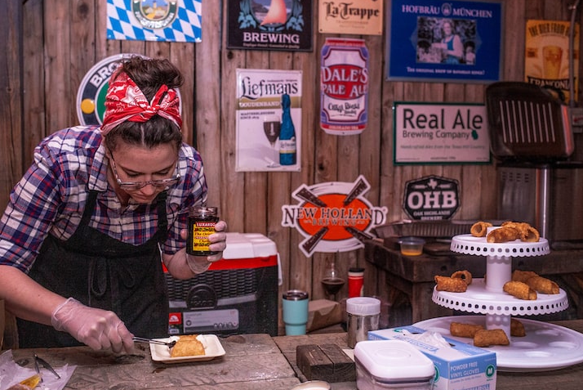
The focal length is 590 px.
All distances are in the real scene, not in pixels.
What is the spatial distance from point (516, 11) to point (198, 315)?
2894 millimetres

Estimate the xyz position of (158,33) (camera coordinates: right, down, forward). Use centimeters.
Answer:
(-79, -96, 347)

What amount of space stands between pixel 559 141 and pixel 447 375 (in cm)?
280

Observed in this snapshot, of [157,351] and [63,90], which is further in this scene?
[63,90]

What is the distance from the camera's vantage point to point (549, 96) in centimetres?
385

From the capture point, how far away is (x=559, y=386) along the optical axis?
155 cm

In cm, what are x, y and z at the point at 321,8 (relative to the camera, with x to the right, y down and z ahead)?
(19, -116, 368)

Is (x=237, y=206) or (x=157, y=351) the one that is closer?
(x=157, y=351)

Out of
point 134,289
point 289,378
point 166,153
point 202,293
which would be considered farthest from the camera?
point 202,293

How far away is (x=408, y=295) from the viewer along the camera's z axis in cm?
333

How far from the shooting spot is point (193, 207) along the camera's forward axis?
6.80 feet

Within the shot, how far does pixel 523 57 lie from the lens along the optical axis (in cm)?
405

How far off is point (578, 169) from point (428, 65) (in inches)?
44.1

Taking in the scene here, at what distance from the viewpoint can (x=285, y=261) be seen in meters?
3.74

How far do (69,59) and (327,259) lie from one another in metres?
1.98

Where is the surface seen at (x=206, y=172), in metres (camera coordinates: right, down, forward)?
(-0.52, -0.14, 3.59)

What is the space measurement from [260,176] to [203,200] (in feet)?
4.40

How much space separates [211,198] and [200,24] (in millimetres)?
1051

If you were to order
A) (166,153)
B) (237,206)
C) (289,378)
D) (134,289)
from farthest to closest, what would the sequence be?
(237,206), (134,289), (166,153), (289,378)

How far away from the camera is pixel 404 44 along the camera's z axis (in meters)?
3.84

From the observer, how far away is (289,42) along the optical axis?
12.0 feet

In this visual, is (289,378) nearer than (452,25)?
Yes

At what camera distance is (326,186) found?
3.78 m
